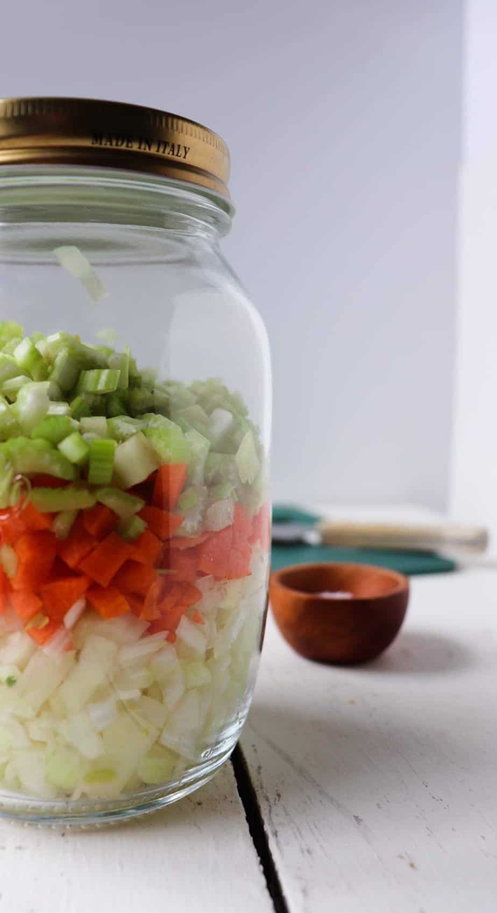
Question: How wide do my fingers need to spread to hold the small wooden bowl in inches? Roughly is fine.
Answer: 2 inches.

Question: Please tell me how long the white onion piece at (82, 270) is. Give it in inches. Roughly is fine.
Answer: 1 inch.

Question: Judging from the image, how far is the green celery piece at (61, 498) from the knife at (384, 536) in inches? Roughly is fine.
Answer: 15 inches.

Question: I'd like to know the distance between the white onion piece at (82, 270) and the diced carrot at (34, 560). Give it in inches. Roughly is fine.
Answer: 4 inches.

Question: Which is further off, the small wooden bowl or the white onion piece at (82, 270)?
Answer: The small wooden bowl.

